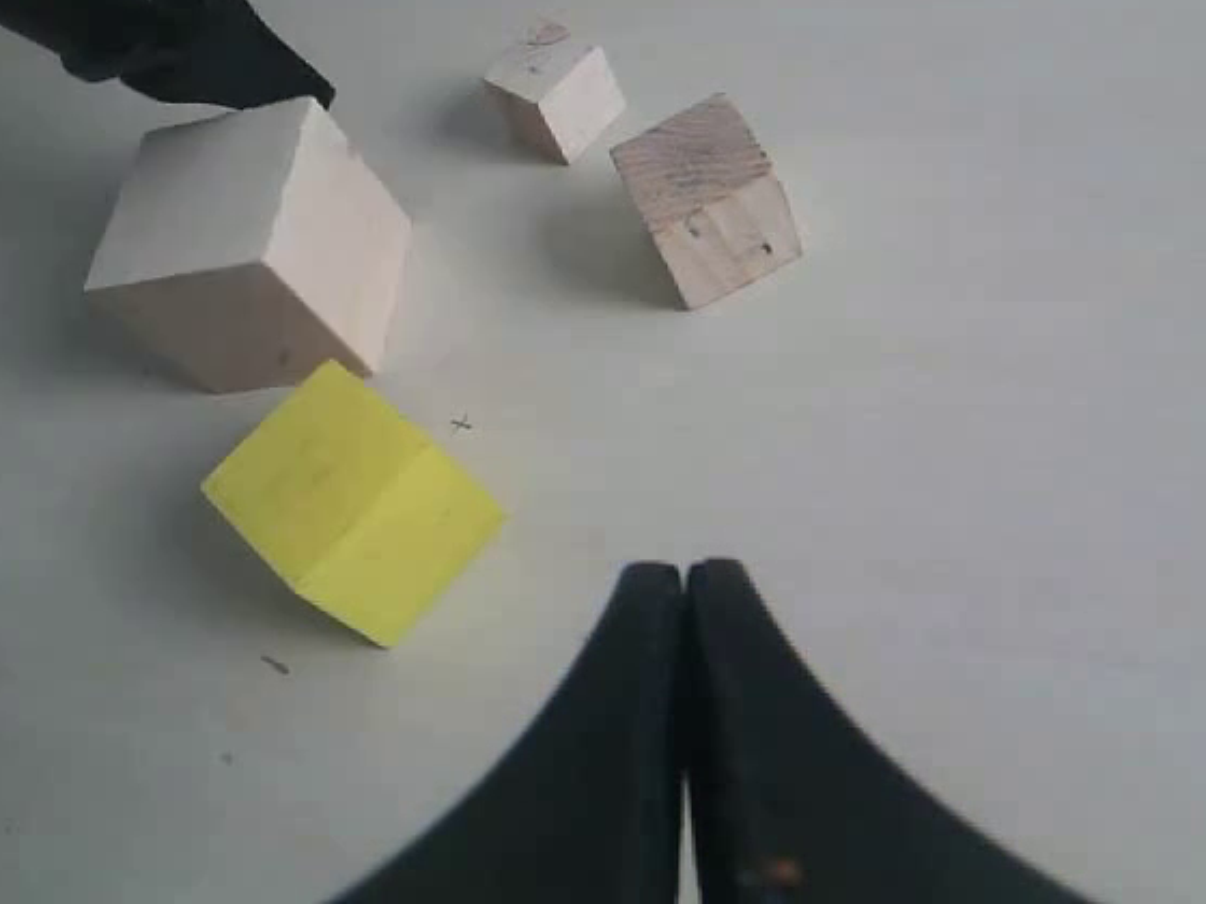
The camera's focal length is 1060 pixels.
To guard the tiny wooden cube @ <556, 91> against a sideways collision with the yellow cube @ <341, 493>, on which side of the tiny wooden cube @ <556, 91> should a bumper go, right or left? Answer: Left
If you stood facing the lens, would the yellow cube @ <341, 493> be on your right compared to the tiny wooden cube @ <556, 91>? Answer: Yes
